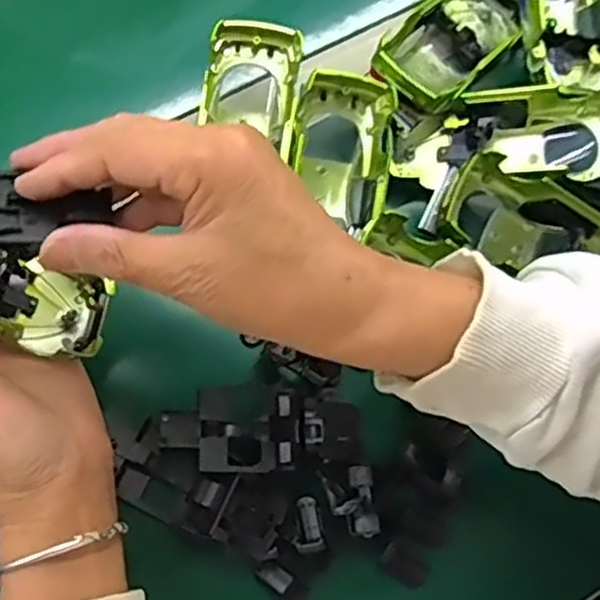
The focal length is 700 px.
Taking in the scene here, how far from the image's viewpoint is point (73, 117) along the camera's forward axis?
555 mm

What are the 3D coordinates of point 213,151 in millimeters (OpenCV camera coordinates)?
(-32, -52, 251)

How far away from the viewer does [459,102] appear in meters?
0.444

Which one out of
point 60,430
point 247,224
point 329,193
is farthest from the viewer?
point 329,193

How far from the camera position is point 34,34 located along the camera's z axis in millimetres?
510

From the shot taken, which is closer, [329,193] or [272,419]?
[272,419]

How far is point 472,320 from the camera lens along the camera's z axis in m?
0.282

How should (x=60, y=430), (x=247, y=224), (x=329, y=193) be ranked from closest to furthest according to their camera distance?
(x=247, y=224) → (x=60, y=430) → (x=329, y=193)

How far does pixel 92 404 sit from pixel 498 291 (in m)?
0.182

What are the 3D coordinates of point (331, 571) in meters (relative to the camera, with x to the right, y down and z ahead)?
(0.013, 0.137, 0.360)

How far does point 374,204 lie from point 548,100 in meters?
0.128

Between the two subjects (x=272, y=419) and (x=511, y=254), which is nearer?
(x=272, y=419)

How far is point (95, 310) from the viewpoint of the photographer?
0.340m

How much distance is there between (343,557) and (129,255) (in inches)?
7.74

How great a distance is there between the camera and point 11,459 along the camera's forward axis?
0.269 m

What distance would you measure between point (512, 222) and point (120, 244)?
10.23 inches

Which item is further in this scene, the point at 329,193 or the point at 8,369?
the point at 329,193

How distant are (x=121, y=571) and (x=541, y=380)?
0.192 metres

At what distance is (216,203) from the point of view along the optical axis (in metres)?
0.255

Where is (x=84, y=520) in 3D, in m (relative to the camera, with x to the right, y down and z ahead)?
(-0.094, 0.096, 0.291)

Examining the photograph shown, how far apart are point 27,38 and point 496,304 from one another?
1.335ft

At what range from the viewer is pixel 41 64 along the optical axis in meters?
0.523

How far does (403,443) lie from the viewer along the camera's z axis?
38.6 centimetres
